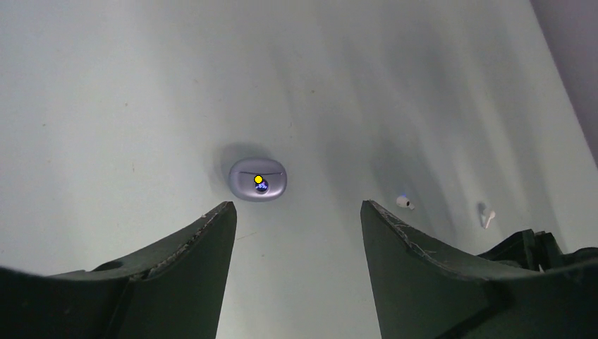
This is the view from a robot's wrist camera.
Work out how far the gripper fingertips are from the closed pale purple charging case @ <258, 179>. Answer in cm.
About 17.6 cm from the closed pale purple charging case @ <258, 179>.
